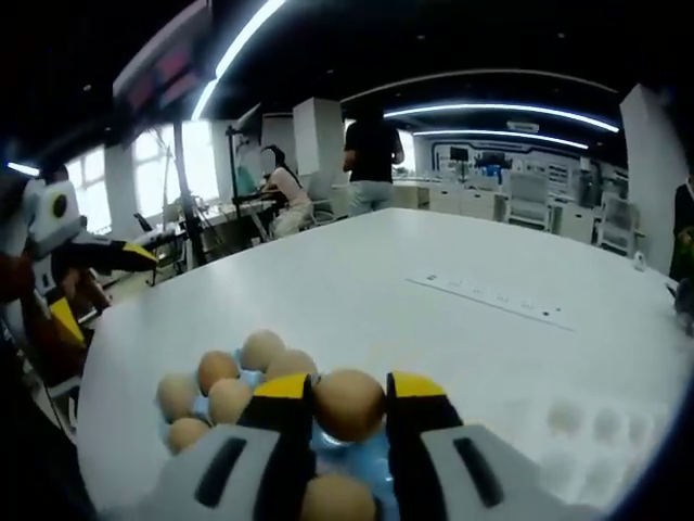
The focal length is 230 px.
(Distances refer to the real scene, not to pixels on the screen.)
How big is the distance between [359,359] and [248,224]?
2.119 metres

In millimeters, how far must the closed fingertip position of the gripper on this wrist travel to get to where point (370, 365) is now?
91

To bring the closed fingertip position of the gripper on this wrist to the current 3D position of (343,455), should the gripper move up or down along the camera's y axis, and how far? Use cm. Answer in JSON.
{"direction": "down", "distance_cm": 6.2}

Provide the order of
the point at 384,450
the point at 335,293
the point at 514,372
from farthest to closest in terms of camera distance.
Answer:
1. the point at 335,293
2. the point at 514,372
3. the point at 384,450

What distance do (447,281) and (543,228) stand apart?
7.077ft

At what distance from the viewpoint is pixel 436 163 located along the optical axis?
19.447 feet

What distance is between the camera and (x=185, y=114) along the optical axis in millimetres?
2589

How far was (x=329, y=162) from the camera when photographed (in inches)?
157.15

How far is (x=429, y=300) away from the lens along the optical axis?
30.6cm

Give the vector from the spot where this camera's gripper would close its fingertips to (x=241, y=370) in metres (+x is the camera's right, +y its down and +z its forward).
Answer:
(-0.102, 0.031, 0.034)

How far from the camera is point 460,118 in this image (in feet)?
15.304

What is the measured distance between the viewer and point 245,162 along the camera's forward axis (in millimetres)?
1491

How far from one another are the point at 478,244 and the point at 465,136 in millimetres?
6773

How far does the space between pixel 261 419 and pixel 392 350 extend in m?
0.184

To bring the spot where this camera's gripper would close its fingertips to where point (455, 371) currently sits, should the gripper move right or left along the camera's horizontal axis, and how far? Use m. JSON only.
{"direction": "right", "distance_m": 0.090}

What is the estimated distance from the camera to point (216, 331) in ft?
0.877

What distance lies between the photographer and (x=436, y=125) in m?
5.110

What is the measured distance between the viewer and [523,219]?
172.6cm

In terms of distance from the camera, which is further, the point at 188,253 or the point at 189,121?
the point at 189,121

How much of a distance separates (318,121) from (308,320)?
4.324 meters

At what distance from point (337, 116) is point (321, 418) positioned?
15.995 feet

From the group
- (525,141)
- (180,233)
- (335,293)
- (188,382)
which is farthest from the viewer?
(525,141)

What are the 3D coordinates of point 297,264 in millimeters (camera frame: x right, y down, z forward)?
(-110, -9, 472)

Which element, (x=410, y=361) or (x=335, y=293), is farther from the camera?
(x=335, y=293)

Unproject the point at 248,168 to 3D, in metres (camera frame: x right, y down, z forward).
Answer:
(-0.781, -0.771, 1.518)

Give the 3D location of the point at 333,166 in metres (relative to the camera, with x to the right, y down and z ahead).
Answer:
(-0.318, -1.974, 4.101)

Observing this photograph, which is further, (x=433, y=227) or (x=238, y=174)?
(x=238, y=174)
